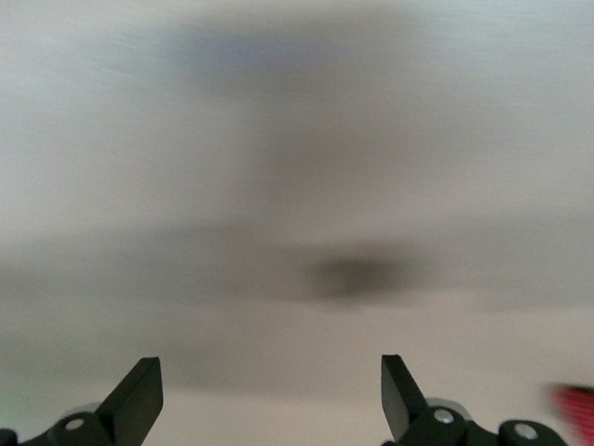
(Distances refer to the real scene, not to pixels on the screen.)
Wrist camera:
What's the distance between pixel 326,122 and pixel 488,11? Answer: Approx. 7.2 centimeters.
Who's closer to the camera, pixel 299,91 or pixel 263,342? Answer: Pixel 299,91.
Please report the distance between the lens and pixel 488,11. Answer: Approx. 13.3 centimeters.
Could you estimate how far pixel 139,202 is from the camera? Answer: Approx. 20.8 centimeters.
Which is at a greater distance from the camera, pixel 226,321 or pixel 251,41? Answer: Pixel 226,321.
